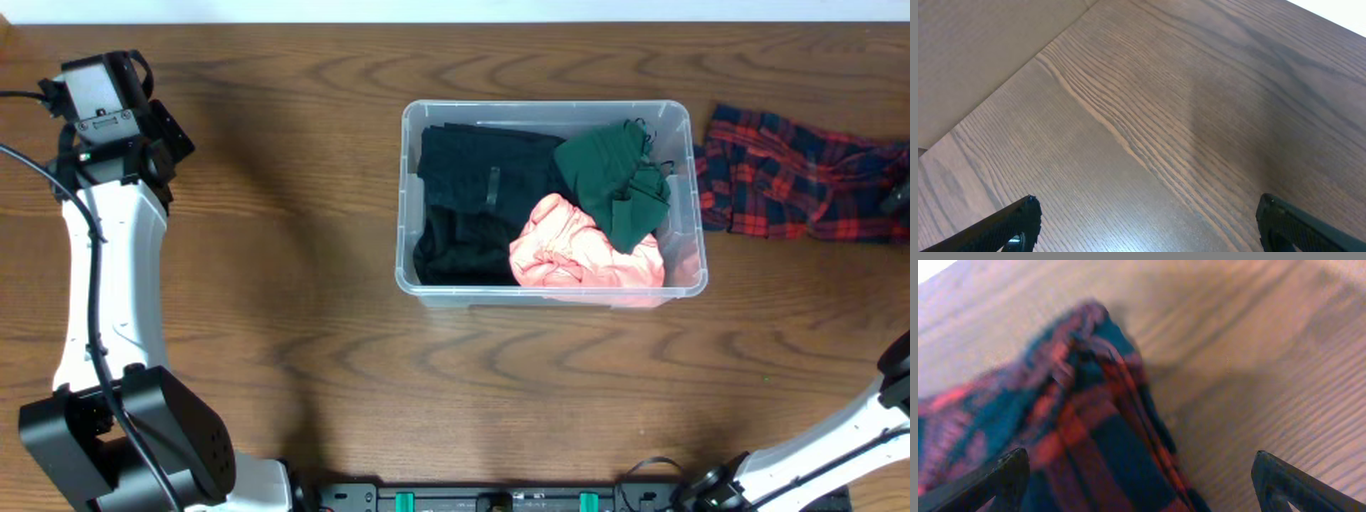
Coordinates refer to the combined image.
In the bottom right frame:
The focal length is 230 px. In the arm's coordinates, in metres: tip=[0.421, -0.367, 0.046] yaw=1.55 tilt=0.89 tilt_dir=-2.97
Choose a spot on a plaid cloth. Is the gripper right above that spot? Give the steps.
Plaid cloth: at (1058, 434)
Where the gripper would land: (1143, 470)
Error right in the image ~ -0.045 m
Error up in the image ~ 0.018 m
Image right, in the arm's axes = (cos(yaw), sin(yaw)) = (cos(1.55), sin(1.55)) = (0.021, 1.000)
Image up, in the arm's axes = (-sin(yaw), cos(yaw)) = (-1.000, 0.021)
Move = error right * image right + error up * image up = -0.045 * (0.021, 1.000) + 0.018 * (-1.000, 0.021) = (-0.019, -0.045) m
Target = tip + move = (0.421, -0.367) + (-0.019, -0.045) = (0.402, -0.412) m
Length of the move = sqrt((-0.019)**2 + (-0.045)**2) = 0.049 m
Lined up (within 0.02 m)? 0.049 >= 0.02, so no
